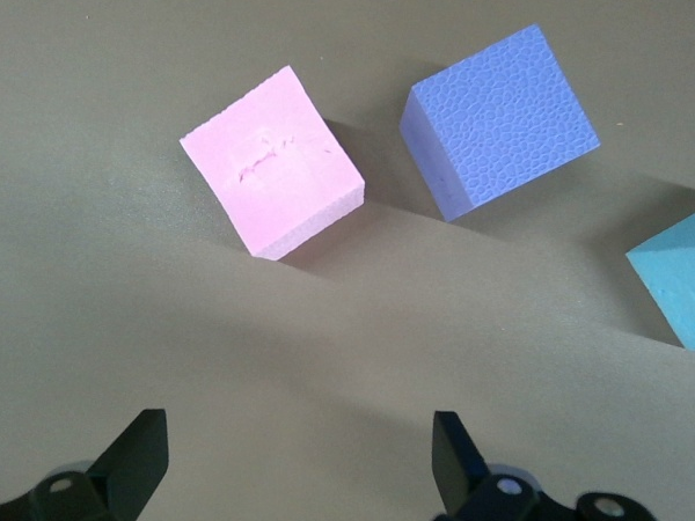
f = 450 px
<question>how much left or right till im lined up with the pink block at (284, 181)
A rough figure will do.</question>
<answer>1 centimetre left</answer>
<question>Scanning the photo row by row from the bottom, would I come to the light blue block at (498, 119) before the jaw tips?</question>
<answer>no</answer>
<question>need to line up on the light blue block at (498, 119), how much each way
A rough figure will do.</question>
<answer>8 centimetres right, 12 centimetres up</answer>
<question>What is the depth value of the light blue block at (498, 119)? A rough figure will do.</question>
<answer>19 centimetres</answer>
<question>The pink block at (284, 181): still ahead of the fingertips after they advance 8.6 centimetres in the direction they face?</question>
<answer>no</answer>
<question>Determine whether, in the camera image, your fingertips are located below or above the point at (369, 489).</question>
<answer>above</answer>
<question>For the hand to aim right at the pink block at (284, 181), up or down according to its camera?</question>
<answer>up</answer>
